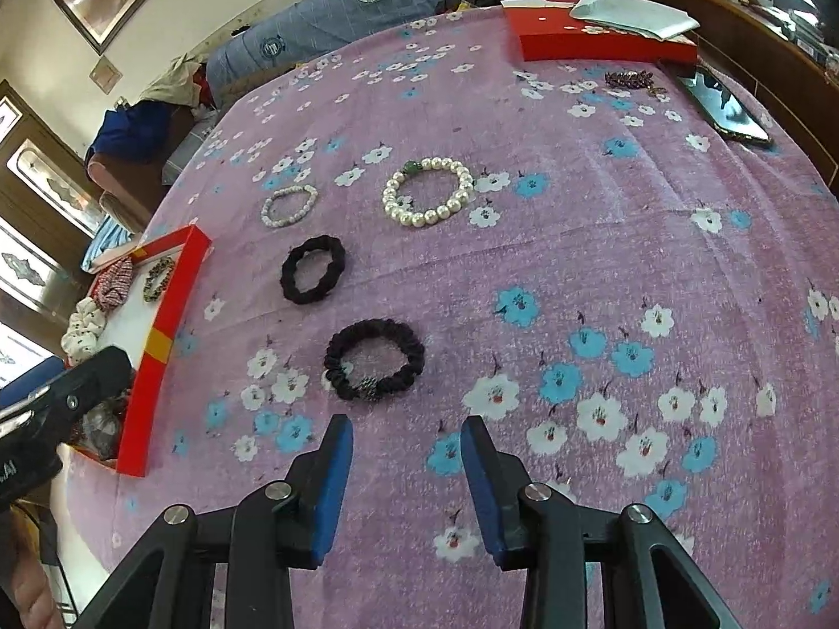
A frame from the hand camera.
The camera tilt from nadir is 33°.
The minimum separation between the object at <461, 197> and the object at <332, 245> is 4.0 cm.
